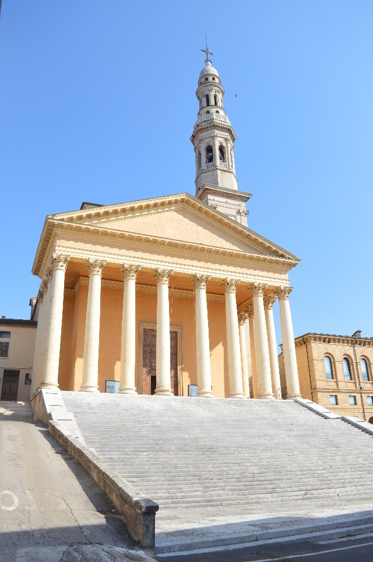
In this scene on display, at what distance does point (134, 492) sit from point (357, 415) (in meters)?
36.6

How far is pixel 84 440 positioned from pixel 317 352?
3087 centimetres

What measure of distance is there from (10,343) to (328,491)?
2762cm

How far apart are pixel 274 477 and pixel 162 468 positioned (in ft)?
11.4

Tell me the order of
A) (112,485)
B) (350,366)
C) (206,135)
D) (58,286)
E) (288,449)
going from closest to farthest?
(112,485) < (288,449) < (58,286) < (350,366) < (206,135)

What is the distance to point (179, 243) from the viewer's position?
26.2 meters

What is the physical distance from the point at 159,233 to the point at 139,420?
12.4 m

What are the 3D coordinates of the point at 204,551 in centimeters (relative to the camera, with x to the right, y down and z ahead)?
(30, 438, 714)

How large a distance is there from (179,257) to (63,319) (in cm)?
899

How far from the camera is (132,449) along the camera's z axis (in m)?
13.9

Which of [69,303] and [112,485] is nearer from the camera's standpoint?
[112,485]

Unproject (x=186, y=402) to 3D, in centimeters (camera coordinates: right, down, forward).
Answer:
(1, 605, 2191)

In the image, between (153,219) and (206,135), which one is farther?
(206,135)

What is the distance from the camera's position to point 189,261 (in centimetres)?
2662

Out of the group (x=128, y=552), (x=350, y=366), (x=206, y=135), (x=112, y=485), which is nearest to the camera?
(x=128, y=552)

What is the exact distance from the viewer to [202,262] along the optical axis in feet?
88.6

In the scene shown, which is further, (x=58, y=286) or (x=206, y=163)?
(x=206, y=163)

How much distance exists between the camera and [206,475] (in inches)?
498

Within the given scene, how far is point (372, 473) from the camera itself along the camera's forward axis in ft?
50.3

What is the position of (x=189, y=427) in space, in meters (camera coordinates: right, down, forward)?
(0.13, 5.83, 17.58)

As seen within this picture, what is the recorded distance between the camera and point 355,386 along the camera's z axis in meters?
41.0

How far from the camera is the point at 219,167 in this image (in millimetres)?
47938

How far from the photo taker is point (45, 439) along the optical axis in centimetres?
1427
